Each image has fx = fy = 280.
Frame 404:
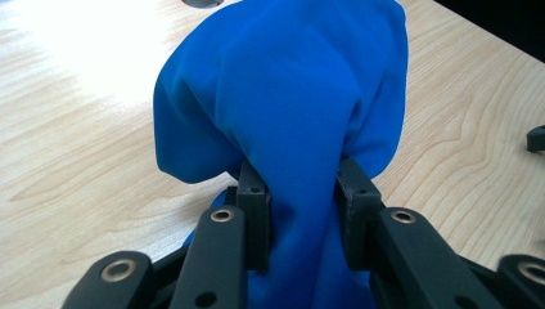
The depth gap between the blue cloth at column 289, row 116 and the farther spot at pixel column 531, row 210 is 5.4 in.
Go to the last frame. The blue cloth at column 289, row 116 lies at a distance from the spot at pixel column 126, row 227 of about 5.8 in.
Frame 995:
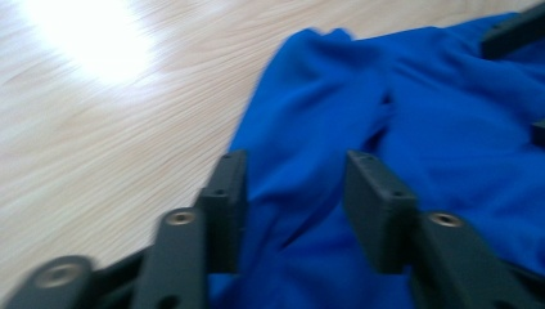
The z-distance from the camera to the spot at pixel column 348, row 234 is 4.2 in.
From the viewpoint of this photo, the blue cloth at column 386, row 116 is 6.4 in away.
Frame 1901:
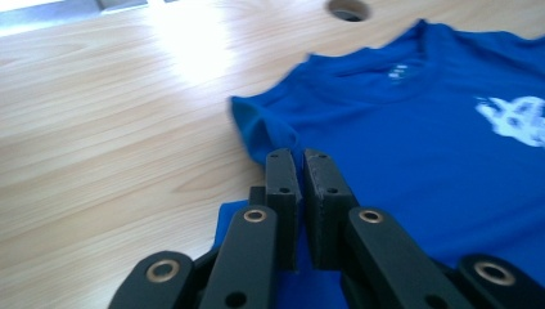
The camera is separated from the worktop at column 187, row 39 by 10.0 in.
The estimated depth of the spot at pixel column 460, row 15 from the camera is 11.9 in.
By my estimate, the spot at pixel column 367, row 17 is 11.4 in from the camera.
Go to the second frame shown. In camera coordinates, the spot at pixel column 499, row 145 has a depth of 5.9 in.
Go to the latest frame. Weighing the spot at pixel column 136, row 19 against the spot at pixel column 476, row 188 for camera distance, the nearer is the spot at pixel column 476, row 188.
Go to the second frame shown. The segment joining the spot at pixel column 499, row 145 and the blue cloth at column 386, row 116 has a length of 2.4 in.
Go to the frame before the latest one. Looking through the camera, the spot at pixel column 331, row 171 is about 5.1 in away.
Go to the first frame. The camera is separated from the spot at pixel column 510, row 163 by 9.2 in.
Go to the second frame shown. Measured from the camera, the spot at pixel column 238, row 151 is 4.0 in away.
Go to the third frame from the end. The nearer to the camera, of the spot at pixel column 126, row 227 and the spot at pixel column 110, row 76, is the spot at pixel column 126, row 227.
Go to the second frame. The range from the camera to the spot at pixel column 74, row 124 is 6.1 in.
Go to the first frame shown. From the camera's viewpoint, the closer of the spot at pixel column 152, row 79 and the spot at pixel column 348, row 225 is the spot at pixel column 348, row 225.
